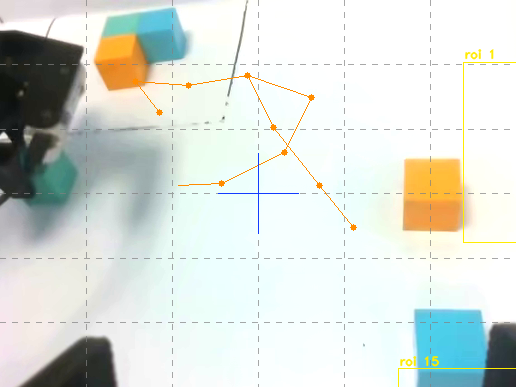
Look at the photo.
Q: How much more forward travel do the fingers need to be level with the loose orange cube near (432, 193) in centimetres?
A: 25.1
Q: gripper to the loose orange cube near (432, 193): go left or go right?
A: right
